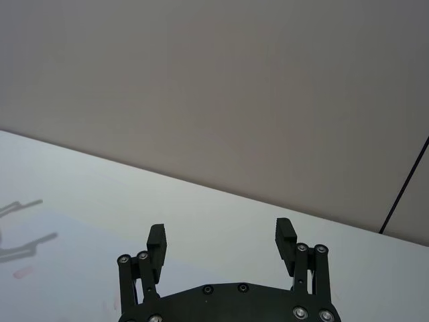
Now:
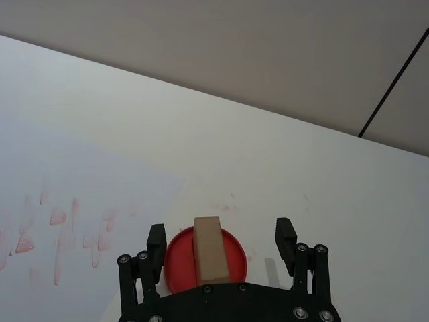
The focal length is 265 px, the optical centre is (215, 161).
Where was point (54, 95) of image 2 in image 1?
[112, 203]
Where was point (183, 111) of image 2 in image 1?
[218, 215]
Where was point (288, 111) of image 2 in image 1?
[308, 211]
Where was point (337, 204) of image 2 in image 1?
[364, 307]
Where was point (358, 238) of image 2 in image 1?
out of view
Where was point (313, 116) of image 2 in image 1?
[331, 216]
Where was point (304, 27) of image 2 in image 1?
[316, 149]
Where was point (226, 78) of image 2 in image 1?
[253, 185]
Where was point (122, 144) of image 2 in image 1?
[170, 249]
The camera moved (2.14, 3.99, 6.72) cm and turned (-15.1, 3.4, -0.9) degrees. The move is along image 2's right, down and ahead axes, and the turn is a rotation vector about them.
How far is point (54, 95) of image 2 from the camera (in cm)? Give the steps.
Same point in image 1: (112, 203)
Lens distortion: small
Corrected for the turn = (112, 203) rotated by (15.1, -3.4, 0.9) degrees = (94, 131)
Shift in x = 94 - 54 = 40 px
Pixels from centre = 94 - 215 = -121 px
Depth = (focal length · move right - pixels from centre · move ahead) / shift = (265 · 2.14 - (-121) · 6.72) / 40 = (567.1 - (-813.12)) / 40 = 1380.22 / 40 = 34.5 cm
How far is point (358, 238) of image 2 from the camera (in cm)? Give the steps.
Same point in image 1: out of view, so can't triangulate
Depth by eye ≈ 25.9 cm
